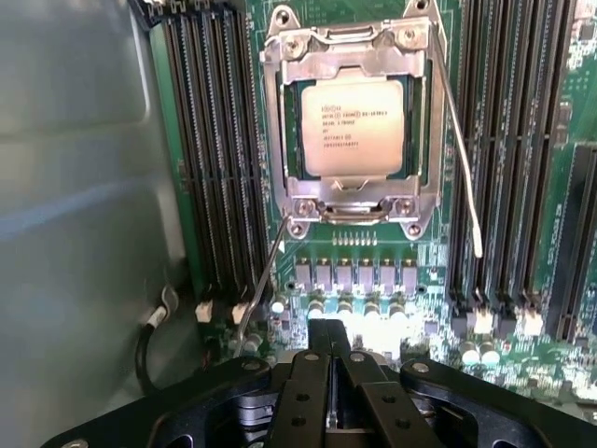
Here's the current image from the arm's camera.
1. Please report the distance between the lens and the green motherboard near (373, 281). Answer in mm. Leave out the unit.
181
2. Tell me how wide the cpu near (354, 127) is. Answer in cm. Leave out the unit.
4.3
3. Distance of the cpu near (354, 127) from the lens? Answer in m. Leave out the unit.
0.156
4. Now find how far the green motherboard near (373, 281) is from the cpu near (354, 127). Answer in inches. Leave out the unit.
2.9
